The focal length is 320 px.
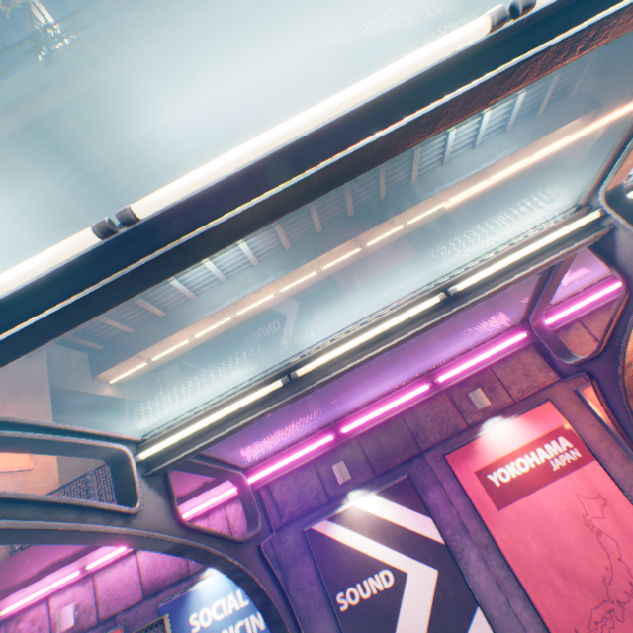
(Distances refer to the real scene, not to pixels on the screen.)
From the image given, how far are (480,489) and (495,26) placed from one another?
766cm

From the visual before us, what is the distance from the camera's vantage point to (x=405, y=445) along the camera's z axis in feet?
24.2

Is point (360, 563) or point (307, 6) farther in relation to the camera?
point (307, 6)

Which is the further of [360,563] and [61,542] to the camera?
[360,563]

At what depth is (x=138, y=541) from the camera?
146 inches

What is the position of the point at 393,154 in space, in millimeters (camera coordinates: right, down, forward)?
(458, -967, 1893)

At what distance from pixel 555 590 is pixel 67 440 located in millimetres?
8459

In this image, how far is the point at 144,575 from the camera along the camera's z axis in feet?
24.5

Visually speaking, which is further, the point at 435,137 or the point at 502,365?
the point at 435,137

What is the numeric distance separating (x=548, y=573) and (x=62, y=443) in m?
8.37

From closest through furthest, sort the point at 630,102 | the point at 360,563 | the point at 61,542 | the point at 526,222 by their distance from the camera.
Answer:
the point at 61,542
the point at 360,563
the point at 630,102
the point at 526,222

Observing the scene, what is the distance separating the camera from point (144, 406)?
19.4 meters

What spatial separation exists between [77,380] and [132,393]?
132 inches

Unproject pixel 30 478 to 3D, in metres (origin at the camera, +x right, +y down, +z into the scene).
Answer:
(-9.20, 5.19, 10.16)

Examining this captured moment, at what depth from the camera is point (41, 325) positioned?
5.87 feet

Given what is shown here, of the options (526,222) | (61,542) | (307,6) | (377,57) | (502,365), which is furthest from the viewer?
(526,222)

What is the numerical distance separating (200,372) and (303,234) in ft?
108

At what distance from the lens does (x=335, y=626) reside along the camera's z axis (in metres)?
6.46

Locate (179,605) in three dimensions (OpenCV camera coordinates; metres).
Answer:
(-3.03, 6.41, 7.01)

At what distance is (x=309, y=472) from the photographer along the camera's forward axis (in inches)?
298

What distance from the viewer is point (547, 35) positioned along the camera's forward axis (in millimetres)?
1881

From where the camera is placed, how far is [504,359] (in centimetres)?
761

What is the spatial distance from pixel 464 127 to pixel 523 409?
43.2ft
